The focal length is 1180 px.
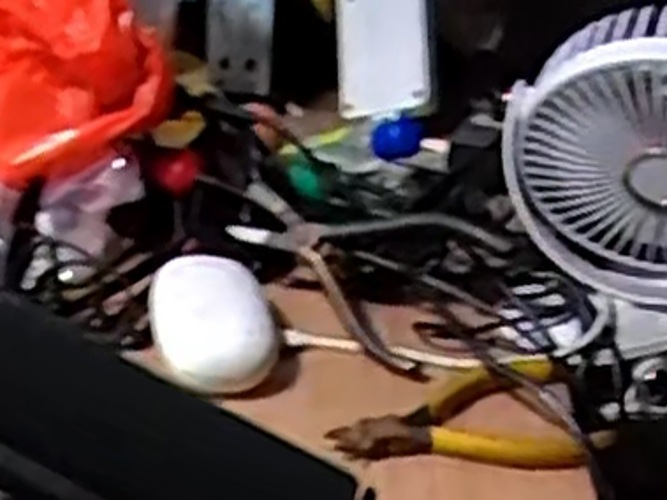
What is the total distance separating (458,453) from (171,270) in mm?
182

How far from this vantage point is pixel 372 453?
512 mm

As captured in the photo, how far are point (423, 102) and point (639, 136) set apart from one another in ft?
1.164

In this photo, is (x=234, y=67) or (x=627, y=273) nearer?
(x=627, y=273)

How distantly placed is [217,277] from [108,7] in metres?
0.158

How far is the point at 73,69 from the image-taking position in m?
0.625

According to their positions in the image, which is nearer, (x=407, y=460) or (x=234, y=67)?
(x=407, y=460)

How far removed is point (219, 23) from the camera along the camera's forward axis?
2.950ft

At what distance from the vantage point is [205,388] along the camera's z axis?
0.550 metres

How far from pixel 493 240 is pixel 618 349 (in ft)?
0.287

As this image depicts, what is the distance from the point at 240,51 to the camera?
92.0cm

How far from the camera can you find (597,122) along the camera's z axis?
0.596 meters

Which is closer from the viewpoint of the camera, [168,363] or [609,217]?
[168,363]

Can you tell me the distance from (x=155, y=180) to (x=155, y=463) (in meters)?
0.281

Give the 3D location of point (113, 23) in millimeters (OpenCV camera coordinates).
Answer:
(-119, -122, 631)

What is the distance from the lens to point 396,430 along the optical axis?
515 millimetres

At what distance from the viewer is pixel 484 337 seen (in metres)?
0.609

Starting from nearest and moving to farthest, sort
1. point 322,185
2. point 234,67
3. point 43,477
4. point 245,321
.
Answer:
point 43,477 < point 245,321 < point 322,185 < point 234,67

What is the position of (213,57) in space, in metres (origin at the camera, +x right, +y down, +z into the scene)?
(-0.096, -0.155, 0.942)

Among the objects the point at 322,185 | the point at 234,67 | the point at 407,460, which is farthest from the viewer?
the point at 234,67

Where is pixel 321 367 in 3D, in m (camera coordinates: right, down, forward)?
(-0.006, 0.058, 0.586)

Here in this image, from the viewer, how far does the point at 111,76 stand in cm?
61.9

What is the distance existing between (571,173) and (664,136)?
2.44 inches
